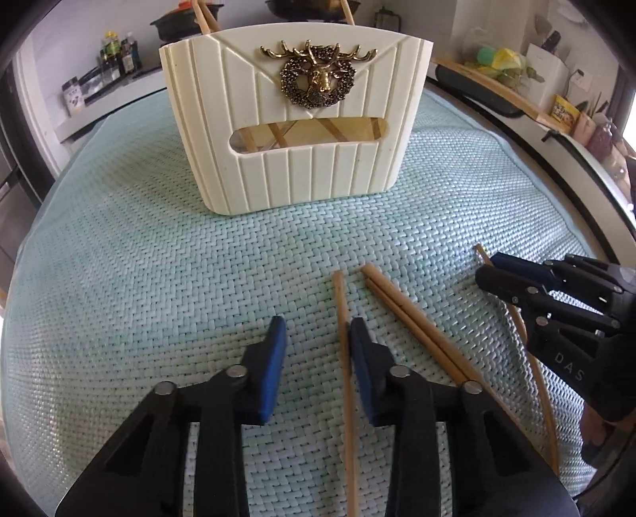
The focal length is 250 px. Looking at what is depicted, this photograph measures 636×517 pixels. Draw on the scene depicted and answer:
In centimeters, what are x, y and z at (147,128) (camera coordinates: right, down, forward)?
(-26.4, -21.1, 27.4)

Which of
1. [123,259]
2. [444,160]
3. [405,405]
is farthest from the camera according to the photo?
[444,160]

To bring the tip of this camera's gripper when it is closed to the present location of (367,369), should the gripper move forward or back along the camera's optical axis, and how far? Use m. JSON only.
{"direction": "back", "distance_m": 0.049}

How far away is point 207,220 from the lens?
0.552 ft

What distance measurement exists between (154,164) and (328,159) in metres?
0.205

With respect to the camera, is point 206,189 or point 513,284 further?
point 206,189

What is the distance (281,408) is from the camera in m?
0.104

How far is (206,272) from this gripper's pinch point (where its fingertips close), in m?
0.076

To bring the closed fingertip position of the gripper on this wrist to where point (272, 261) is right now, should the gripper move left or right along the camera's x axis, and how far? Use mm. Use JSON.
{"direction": "left", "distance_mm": 26}

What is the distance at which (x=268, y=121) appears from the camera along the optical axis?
112mm

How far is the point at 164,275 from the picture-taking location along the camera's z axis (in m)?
0.142

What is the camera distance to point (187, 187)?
0.189 m

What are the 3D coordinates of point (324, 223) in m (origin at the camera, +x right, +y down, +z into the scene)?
(0.006, -0.028, 0.167)

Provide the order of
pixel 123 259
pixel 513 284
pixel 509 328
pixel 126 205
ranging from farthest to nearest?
pixel 126 205 → pixel 123 259 → pixel 509 328 → pixel 513 284

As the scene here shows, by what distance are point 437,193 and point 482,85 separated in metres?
0.424

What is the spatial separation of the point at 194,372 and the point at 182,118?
137 mm

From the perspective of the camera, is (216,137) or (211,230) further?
(211,230)

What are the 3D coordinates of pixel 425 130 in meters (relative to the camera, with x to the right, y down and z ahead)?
(0.144, -0.175, 0.265)

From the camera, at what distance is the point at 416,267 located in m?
0.150

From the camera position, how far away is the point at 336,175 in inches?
6.18

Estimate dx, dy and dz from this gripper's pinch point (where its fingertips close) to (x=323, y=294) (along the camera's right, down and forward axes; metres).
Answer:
(0.005, -0.017, 0.008)

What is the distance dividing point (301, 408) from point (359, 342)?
45mm

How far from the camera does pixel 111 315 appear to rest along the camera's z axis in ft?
0.401

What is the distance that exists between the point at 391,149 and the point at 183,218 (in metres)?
0.161

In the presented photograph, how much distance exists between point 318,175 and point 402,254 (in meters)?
0.076

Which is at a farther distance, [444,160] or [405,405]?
[444,160]

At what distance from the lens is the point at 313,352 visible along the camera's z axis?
4.74 inches
